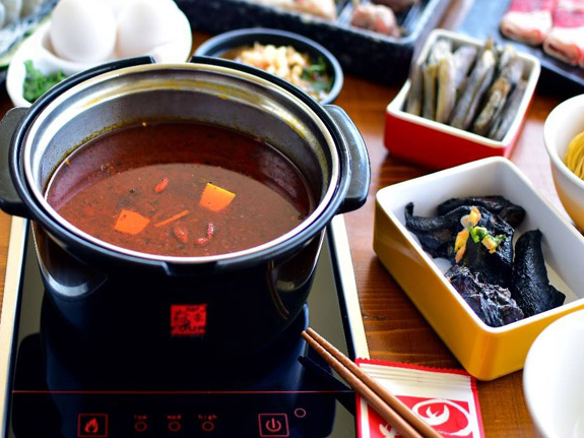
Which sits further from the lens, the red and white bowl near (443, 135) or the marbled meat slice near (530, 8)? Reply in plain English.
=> Depth comparison of the marbled meat slice near (530, 8) and the red and white bowl near (443, 135): the farther is the marbled meat slice.
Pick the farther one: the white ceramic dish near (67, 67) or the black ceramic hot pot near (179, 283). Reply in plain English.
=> Between the white ceramic dish near (67, 67) and the black ceramic hot pot near (179, 283), the more distant from the lens is the white ceramic dish.
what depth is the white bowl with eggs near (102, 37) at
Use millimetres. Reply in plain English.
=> The distance between the camera and the white bowl with eggs near (102, 37) comes out to 947 millimeters.
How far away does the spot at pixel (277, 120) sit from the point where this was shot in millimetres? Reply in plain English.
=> The z-distance from the camera to the spot at pixel (277, 120) is 794 millimeters.
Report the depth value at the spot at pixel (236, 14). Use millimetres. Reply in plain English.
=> The picture puts the spot at pixel (236, 14) at a depth of 1063 millimeters.
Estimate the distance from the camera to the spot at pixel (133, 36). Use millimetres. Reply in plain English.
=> The spot at pixel (133, 36) lies at roughly 953 millimeters from the camera.
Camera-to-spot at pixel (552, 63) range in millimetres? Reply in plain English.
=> The spot at pixel (552, 63) is at a depth of 1029 millimeters.
